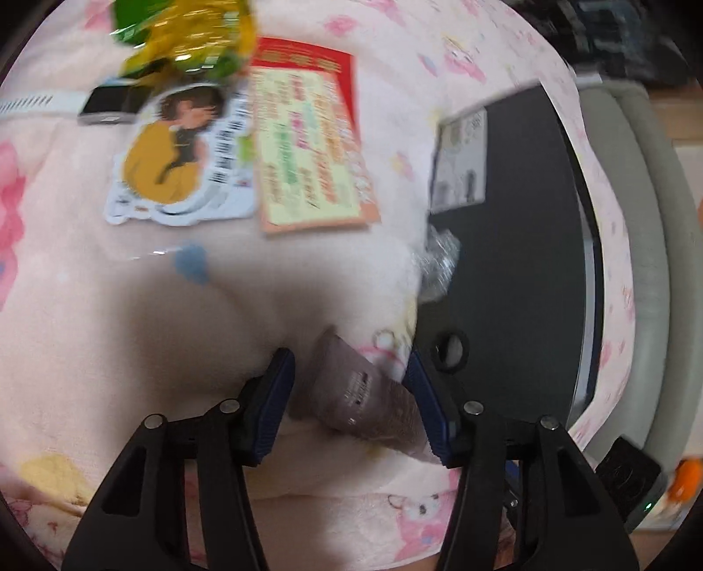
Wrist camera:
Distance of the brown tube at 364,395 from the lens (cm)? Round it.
It's roughly 11 cm from the lens.
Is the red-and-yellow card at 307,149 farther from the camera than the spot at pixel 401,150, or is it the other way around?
Farther: the spot at pixel 401,150
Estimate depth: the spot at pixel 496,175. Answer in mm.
Depth: 130 mm.
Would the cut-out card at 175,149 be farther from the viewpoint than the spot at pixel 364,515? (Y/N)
N
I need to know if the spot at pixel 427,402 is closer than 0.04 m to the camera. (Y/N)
N
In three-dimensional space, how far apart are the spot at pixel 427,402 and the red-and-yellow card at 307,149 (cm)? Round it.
11 cm
